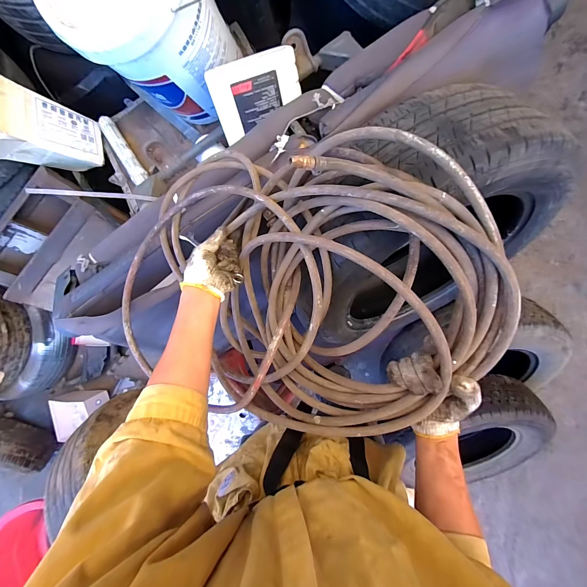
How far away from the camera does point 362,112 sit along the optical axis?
1.700ft

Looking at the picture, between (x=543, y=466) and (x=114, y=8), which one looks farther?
(x=543, y=466)

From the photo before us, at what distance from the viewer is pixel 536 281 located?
4.733ft

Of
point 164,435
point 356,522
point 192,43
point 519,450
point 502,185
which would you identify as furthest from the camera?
point 519,450

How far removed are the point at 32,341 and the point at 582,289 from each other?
8.922ft

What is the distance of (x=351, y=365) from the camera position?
4.719 feet

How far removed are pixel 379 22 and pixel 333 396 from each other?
0.915 metres

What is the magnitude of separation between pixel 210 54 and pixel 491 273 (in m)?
0.780

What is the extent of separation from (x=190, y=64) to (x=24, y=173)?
66.9cm

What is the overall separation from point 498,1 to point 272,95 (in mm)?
432

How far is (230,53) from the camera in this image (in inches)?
29.60

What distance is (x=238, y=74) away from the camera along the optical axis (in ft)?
2.029

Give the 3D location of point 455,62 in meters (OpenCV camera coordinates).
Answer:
(0.288, -0.409, 0.509)

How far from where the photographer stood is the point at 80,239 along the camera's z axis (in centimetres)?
97.3

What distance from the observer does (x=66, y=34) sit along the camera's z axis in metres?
0.566

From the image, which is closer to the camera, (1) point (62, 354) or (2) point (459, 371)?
(2) point (459, 371)

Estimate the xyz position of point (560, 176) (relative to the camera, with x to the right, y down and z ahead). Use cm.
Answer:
(45.9, -20.0, 49.5)

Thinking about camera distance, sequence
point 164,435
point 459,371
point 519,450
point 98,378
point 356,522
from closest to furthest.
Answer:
point 356,522, point 164,435, point 459,371, point 519,450, point 98,378

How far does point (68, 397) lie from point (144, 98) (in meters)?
1.666

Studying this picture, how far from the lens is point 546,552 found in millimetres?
1265

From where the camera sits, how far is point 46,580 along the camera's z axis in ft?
0.650

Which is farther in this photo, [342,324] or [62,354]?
[62,354]

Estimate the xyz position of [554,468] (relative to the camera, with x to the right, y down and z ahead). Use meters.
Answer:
(1.152, 0.771, 1.268)
